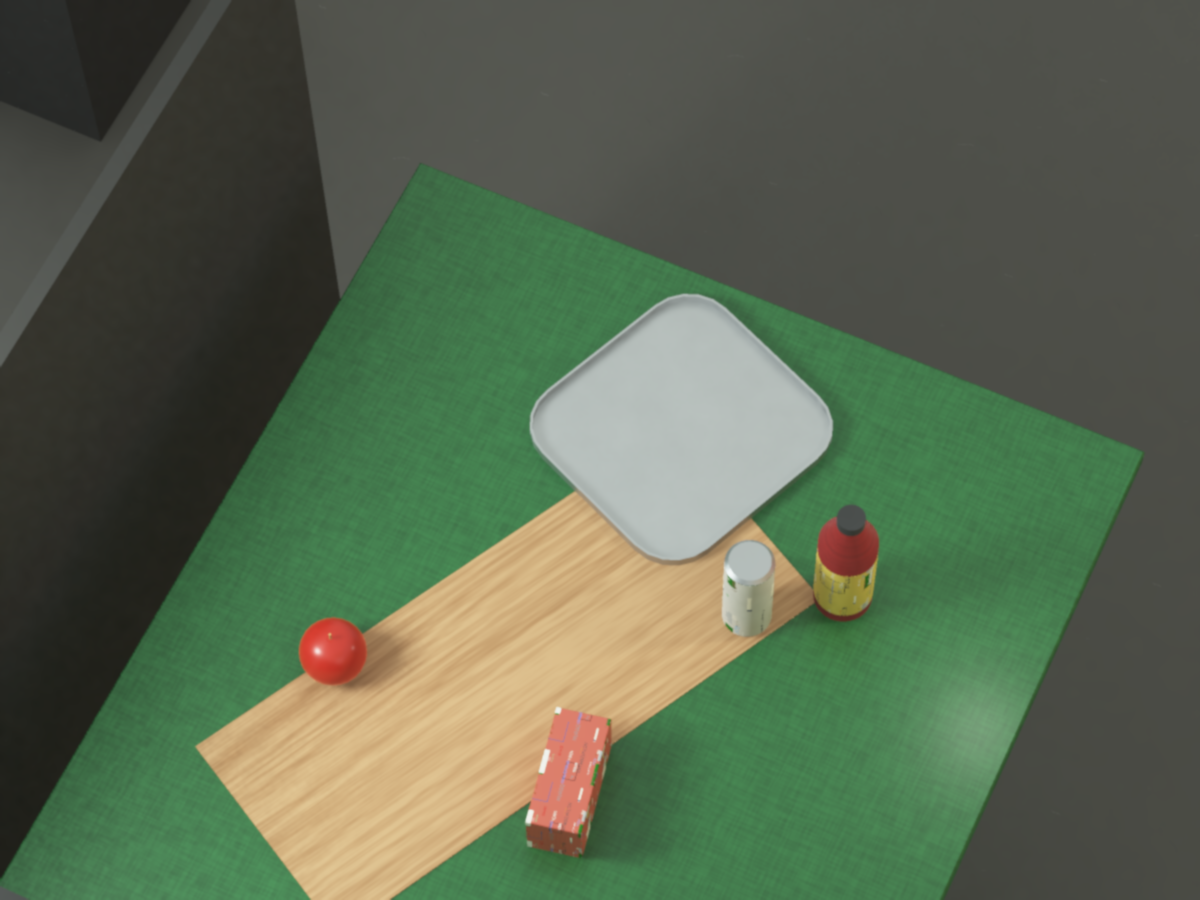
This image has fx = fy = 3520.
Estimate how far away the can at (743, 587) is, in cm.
366.1
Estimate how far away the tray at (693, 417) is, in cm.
408.4
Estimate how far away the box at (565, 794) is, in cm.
362.0
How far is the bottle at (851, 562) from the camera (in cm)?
369.9
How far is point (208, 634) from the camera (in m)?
3.769
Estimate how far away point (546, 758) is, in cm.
362.2
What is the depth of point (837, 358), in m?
3.918
